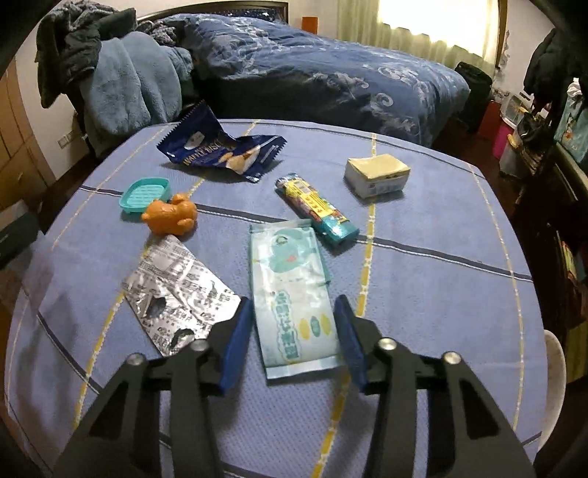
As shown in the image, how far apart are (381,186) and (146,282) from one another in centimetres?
19.8

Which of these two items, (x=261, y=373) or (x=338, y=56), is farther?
(x=338, y=56)

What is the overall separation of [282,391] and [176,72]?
722 mm

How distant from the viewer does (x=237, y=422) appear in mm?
88

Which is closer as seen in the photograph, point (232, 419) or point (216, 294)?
point (232, 419)

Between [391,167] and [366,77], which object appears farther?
[366,77]

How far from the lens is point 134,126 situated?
0.383 meters

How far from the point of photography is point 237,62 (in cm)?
42.9

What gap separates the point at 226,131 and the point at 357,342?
287mm

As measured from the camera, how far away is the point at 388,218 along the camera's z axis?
174 mm

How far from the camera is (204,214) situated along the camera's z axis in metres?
0.173

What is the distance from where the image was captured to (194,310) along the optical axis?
12.0cm

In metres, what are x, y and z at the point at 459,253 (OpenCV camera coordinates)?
(0.140, 0.007, 0.155)

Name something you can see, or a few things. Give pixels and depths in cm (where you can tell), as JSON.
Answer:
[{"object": "white bin", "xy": [552, 368]}, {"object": "small yellow box", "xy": [377, 174], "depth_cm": 17.3}, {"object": "orange bear toy", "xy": [171, 218], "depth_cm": 14.9}, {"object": "pale green wet-wipe pack", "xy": [292, 294], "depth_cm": 12.1}, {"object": "torn foil blister sheet", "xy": [176, 290], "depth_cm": 12.6}, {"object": "table", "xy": [441, 235], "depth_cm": 16.6}]

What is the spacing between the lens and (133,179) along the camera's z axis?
20.8cm

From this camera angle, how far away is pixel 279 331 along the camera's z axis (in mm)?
110

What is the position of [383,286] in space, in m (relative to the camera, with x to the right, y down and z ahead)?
(0.057, 0.027, 0.138)

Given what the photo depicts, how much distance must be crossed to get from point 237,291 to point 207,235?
0.053 m
